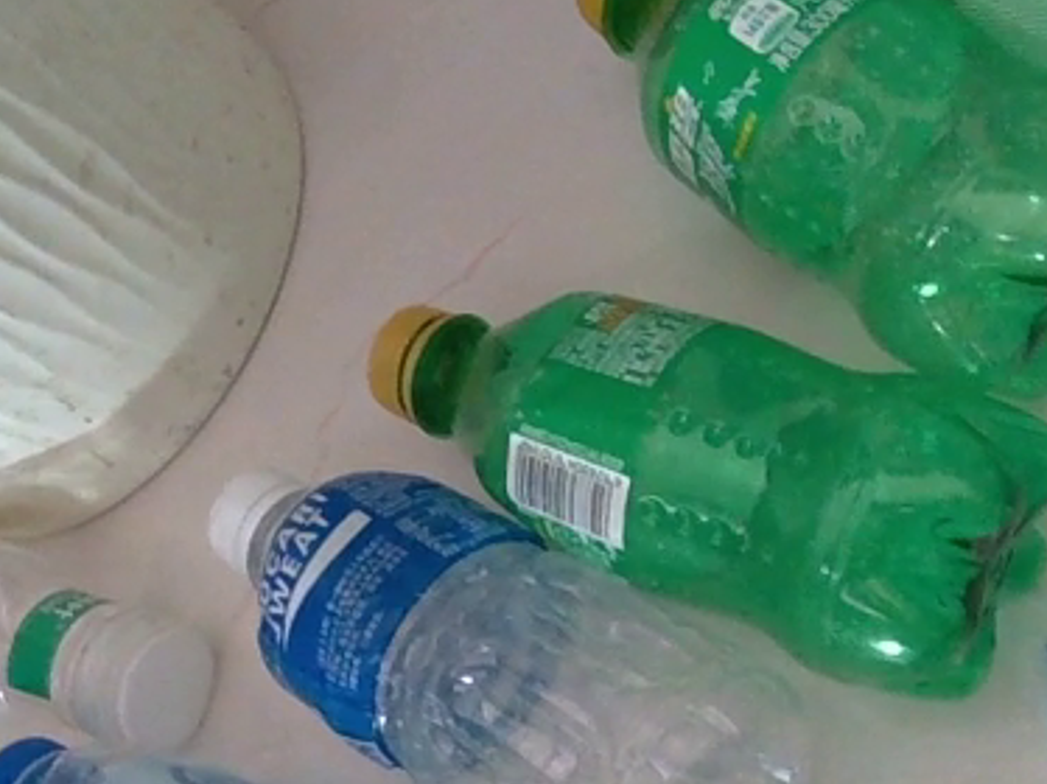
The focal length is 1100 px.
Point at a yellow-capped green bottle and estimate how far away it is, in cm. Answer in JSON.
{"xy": [779, 488], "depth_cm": 20.2}
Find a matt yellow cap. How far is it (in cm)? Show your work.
Position in the image: (412, 326)
Endpoints: (383, 404), (422, 305)
Size in the image = √((422 − 383)² + (404 − 305)²) = 106 px
True size ≈ 2.7 cm
Depth = focal length × true size ÷ size in the image = 1100 × 2.7 ÷ 106 = 28.0 cm
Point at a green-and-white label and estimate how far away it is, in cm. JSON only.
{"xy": [743, 46], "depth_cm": 22.8}
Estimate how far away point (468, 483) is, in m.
0.31
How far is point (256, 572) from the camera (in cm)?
27.9
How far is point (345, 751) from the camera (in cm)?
30.6
